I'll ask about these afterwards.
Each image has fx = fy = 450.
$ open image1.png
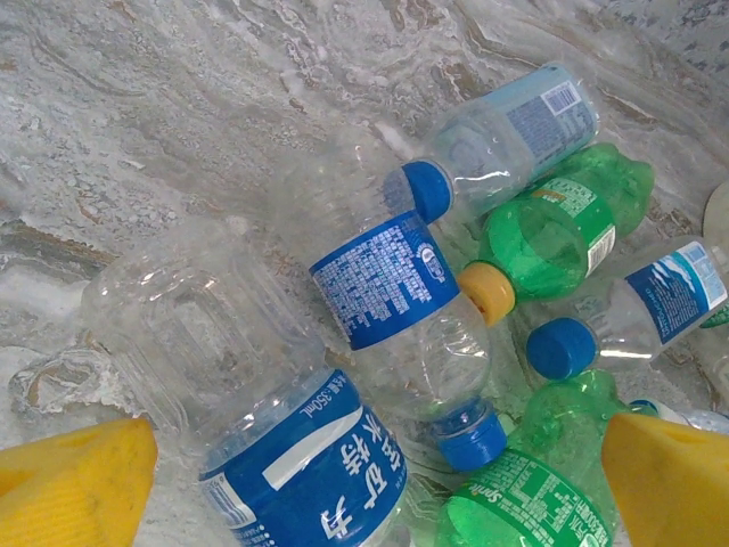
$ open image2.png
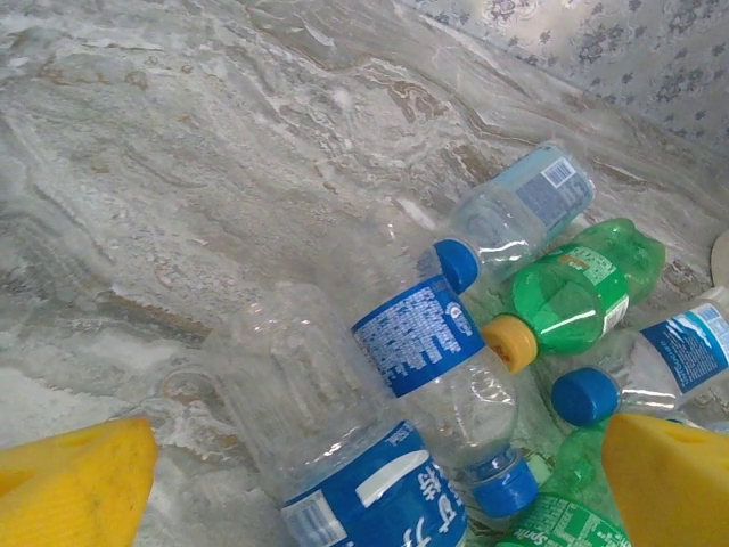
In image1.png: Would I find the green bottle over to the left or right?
Right.
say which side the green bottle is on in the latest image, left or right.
Right.
